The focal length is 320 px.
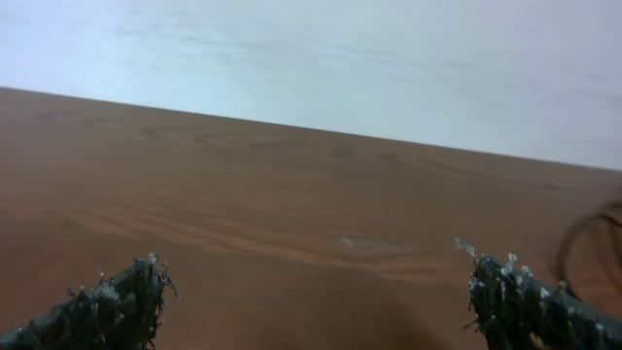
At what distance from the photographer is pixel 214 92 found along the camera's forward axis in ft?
1.997

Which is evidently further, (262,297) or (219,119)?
(219,119)

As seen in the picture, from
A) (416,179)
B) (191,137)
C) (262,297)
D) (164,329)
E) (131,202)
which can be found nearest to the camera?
(164,329)

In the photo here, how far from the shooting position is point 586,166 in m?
0.596

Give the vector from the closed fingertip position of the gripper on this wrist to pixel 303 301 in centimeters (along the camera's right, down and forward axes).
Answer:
(-0.4, 8.1, 18.9)

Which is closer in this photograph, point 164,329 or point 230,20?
point 164,329

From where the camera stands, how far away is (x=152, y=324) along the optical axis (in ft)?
0.308

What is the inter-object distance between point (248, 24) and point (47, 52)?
16.24 inches

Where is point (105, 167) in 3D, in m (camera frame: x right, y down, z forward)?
(-0.283, -0.008, 0.437)

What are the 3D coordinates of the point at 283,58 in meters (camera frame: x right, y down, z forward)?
(-0.044, -0.205, 0.563)

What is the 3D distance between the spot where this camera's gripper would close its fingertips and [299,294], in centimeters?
21.0

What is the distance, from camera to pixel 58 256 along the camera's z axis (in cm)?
29.9

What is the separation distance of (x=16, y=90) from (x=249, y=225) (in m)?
0.639

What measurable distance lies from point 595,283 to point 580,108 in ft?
1.165

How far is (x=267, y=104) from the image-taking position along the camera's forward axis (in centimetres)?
60.8

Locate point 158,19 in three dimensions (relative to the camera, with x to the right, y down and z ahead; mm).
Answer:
(-265, -272, 555)

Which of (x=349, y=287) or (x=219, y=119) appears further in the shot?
(x=219, y=119)

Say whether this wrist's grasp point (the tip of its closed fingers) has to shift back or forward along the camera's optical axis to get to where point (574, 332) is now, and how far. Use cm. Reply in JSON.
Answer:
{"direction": "back", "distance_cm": 3.6}

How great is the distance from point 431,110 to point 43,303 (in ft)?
1.940

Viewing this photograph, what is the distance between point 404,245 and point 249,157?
271mm

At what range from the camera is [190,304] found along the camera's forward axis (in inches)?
10.62

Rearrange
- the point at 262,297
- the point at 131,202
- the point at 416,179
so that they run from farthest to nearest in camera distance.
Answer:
the point at 416,179
the point at 131,202
the point at 262,297

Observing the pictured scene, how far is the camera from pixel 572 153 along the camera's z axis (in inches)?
23.11

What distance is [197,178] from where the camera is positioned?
0.436 m

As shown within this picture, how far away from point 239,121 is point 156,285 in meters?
0.549

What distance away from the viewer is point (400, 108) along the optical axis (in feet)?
1.911

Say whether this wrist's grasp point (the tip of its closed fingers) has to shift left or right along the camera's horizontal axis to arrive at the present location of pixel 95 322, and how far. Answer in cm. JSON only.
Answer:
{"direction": "left", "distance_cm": 4.8}
